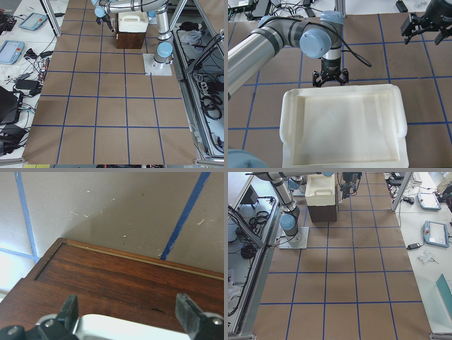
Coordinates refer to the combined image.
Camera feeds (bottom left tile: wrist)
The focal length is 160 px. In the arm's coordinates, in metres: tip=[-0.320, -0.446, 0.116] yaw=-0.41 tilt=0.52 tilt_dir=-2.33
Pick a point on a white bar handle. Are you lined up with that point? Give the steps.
White bar handle: pixel (115, 326)
Going straight down, the gripper lands at: (138, 231)
Offset right in the image: about -0.009 m
Offset up in the image: about -0.042 m
Image right, in the arm's axes = (cos(yaw), sin(yaw)) = (cos(-0.41), sin(-0.41)) = (0.917, -0.399)
Image up, in the arm's axes = (-sin(yaw), cos(yaw)) = (0.399, 0.917)
Move = offset right * image right + offset up * image up = -0.009 * (0.917, -0.399) + (-0.042) * (0.399, 0.917) = (-0.025, -0.035) m
Goal = tip + move = (-0.320, -0.446) + (-0.025, -0.035) = (-0.345, -0.481) m
Length of the move = sqrt((-0.025)^2 + (-0.035)^2) = 0.043 m
Lined up (within 0.02 m)? 0.043 >= 0.02, so no
